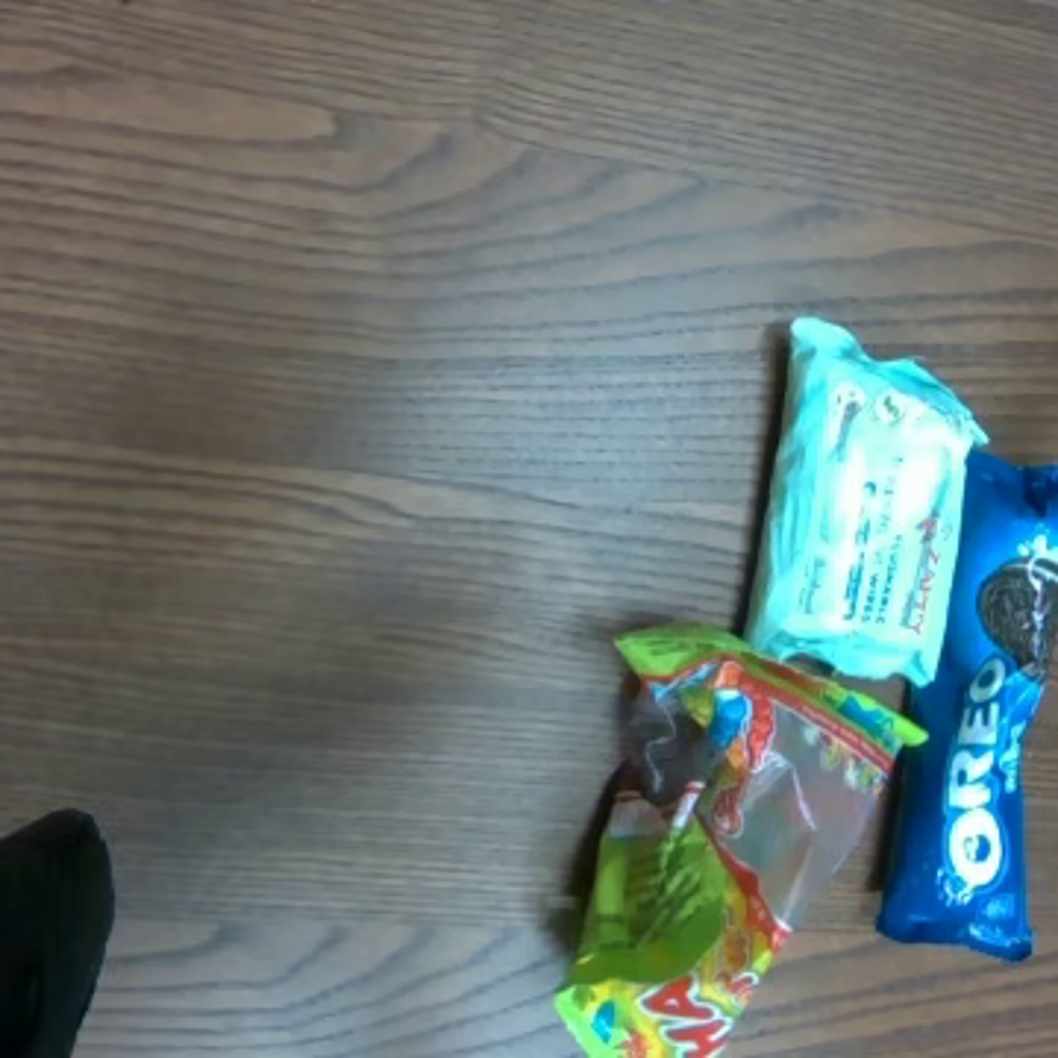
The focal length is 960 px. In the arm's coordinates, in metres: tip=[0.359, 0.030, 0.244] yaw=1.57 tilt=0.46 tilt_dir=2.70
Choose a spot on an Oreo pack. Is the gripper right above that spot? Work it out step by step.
Oreo pack: at (991, 721)
Spot straight below the gripper: (449, 598)
Error right in the image ≈ 0.194 m
Error up in the image ≈ -0.045 m
Image right, in the arm's axes = (cos(yaw), sin(yaw)) = (cos(1.57), sin(1.57)) = (0.001, 1.000)
Image up, in the arm's axes = (-sin(yaw), cos(yaw)) = (-1.000, 0.001)
Move = error right × image right + error up × image up = 0.194 × (0.001, 1.000) + (-0.045) × (-1.000, 0.001) = (0.045, 0.194) m
New position = tip + move = (0.359, 0.030) + (0.045, 0.194) = (0.404, 0.224) m
Distance to move = √(0.045² + 0.194²) = 0.199 m
Lined up (within 0.02 m)? 0.199 ≥ 0.02, so no
